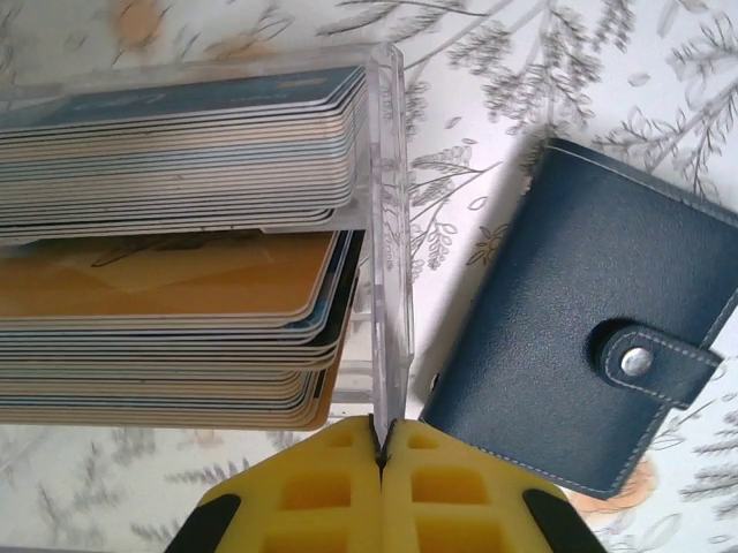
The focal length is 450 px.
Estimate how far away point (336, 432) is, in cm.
8.3
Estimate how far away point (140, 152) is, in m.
0.090
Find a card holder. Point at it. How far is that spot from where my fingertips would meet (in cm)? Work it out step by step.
Where the fingertips would meet: pixel (381, 441), depth ~ 9.4 cm
Card holder: pixel (608, 294), depth ~ 13.7 cm
Forward = object depth - fingertip depth = 13.7 - 9.4 = 4.3 cm
Right of the fingertips ~ 7.1 cm
Down from the fingertips ~ -2.9 cm
Straight-line distance = sqrt(forward**2 + right**2 + down**2) = sqrt(4.3**2 + 7.1**2 + (-2.9)**2) = 8.8 cm
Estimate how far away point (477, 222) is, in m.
0.151
